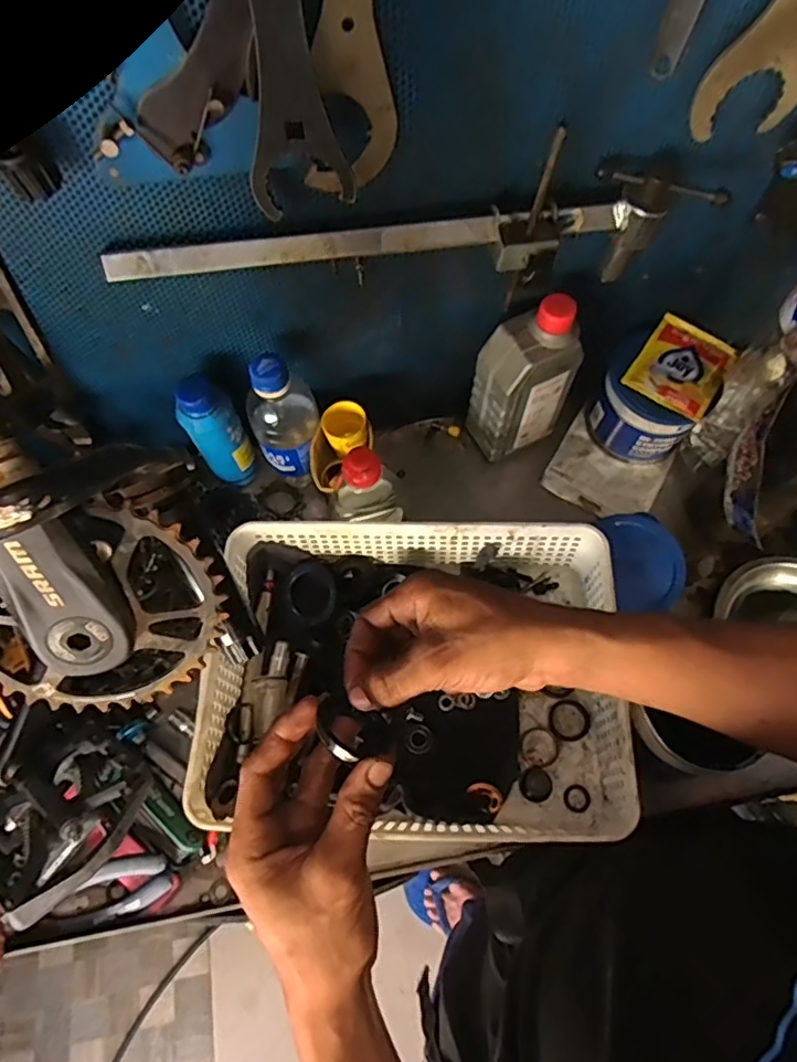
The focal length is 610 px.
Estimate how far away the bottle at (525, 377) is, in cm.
58.2
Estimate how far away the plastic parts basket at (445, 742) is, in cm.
52.2
